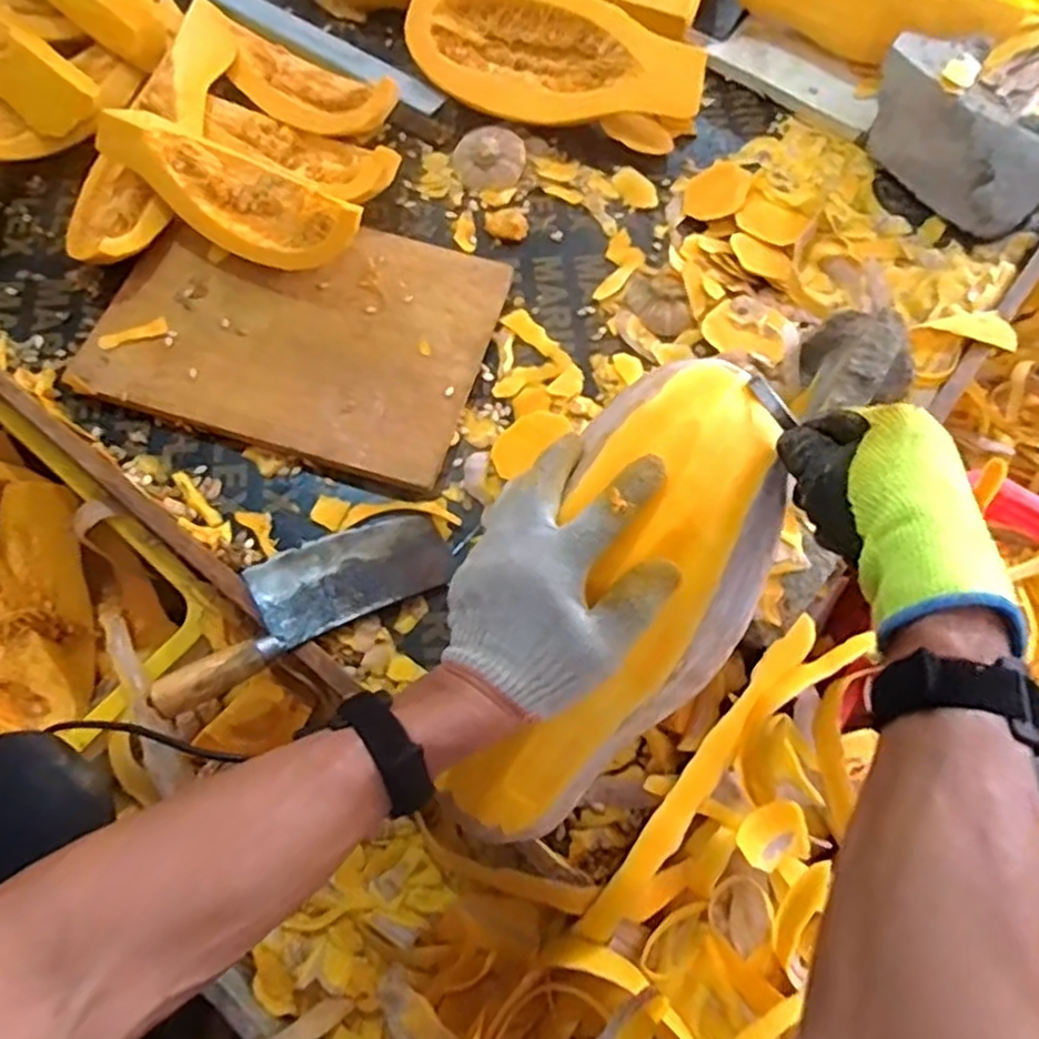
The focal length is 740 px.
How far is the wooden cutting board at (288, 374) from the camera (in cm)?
75.1
